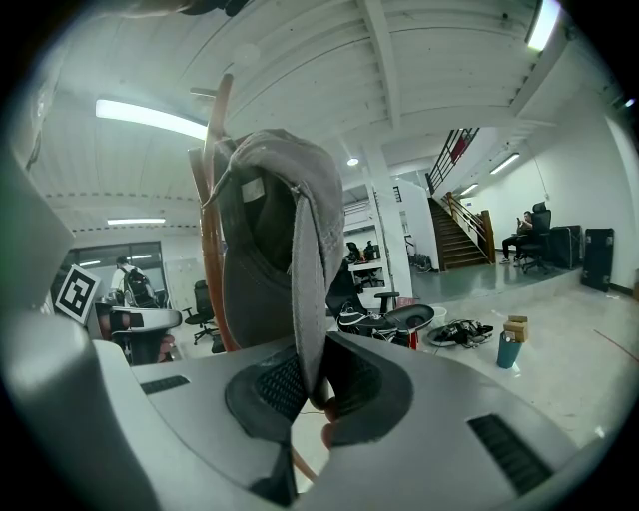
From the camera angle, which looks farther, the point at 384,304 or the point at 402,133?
the point at 402,133

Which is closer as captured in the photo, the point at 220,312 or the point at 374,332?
the point at 220,312

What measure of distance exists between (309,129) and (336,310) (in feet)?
7.36

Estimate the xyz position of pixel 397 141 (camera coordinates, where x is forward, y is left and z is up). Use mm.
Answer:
(1769, -1138, 1759)

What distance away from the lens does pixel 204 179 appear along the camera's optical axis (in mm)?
161

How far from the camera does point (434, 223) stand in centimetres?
307.8

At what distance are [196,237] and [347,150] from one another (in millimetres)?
4859

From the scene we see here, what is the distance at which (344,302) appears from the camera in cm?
129.2

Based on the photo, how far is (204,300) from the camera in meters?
2.60

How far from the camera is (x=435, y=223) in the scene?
10.085 ft

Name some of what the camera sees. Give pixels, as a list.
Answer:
- grey cap [266,241]

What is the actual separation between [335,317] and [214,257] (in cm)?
111.1

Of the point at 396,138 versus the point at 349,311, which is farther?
the point at 396,138

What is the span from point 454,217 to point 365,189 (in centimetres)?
466.7

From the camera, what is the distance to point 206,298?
261.6cm

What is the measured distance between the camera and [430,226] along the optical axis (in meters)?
3.08

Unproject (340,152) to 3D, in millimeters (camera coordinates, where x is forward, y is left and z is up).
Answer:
(2113, -309, 1714)

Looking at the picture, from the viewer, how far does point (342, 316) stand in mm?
958
